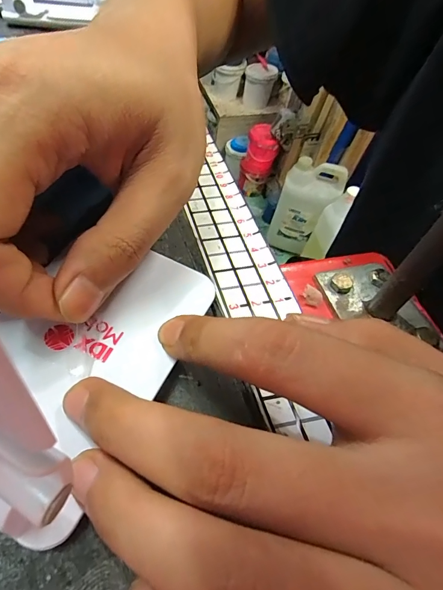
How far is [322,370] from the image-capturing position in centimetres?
8.8

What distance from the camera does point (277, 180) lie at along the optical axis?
4.760 ft

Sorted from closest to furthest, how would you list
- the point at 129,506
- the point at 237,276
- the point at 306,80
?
the point at 129,506 → the point at 237,276 → the point at 306,80

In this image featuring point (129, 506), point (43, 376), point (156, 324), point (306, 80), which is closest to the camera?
point (129, 506)

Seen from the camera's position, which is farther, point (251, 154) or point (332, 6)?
point (251, 154)

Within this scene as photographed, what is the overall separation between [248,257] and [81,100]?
0.098 m

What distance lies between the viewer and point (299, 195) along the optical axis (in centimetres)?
121.4

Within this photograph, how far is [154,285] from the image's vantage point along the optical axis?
0.467 feet

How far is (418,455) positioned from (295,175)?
1179 millimetres

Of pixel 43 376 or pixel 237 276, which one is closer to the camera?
pixel 43 376

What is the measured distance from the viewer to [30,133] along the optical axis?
0.280 ft

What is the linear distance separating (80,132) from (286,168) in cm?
139.7

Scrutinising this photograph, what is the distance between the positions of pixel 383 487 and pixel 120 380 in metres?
0.077

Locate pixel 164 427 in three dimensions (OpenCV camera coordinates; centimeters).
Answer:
(-1.4, 3.2, 8.1)

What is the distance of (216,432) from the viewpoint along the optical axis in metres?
0.080

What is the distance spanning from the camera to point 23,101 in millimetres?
84

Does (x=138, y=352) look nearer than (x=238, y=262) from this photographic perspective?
Yes

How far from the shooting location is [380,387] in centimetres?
8.9

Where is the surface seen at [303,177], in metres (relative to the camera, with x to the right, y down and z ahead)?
(0.235, -0.359, 1.190)

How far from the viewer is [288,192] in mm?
1208

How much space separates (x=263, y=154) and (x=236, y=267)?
1.335 meters

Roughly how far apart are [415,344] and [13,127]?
13.8cm

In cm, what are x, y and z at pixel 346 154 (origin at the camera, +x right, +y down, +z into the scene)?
(35.4, -41.6, 118.2)
